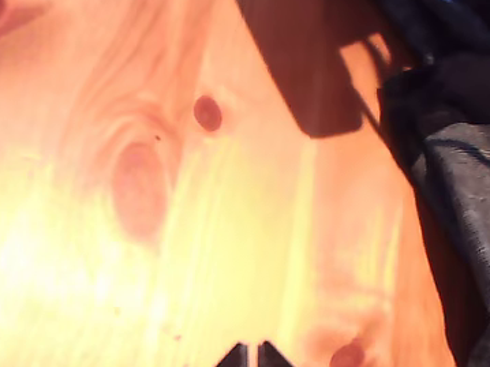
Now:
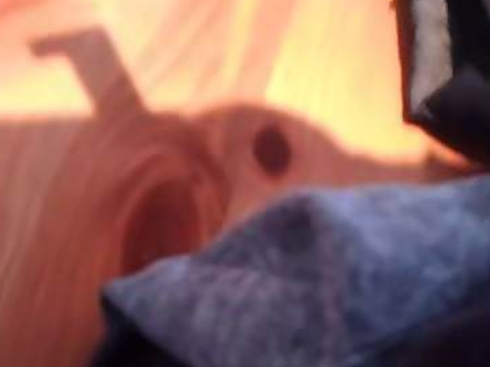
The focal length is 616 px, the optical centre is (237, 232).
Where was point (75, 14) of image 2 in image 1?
[56, 26]
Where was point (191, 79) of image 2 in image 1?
[145, 67]
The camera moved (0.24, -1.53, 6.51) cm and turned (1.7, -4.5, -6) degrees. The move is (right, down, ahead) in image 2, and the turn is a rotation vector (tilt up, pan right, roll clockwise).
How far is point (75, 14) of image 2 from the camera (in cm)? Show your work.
Match in image 1: (56, 26)
Lens distortion: small
With the camera's turn undone = (56, 26) rotated by (-1.7, 4.5, 6) degrees = (130, 35)
Disparity in x = 130 - 75 = 55 px
Pixels from centre = 130 - 237 = -107 px
Depth = (focal length * move right - pixels from centre * move ahead) / disparity = (616 * 0.24 - (-107) * 6.51) / 55 = (147.84 - (-696.57)) / 55 = 844.41 / 55 = 15.4 cm
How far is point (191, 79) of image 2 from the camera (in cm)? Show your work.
Match in image 1: (145, 67)
Lens distortion: small
With the camera's turn undone = (145, 67) rotated by (-1.7, 4.5, 6) degrees = (211, 82)
Disparity in x = 211 - 191 = 20 px
Pixels from centre = 211 - 237 = -26 px
Depth = (focal length * move right - pixels from centre * move ahead) / disparity = (616 * 0.24 - (-26) * 6.51) / 20 = (147.84 - (-169.26)) / 20 = 317.1 / 20 = 15.9 cm
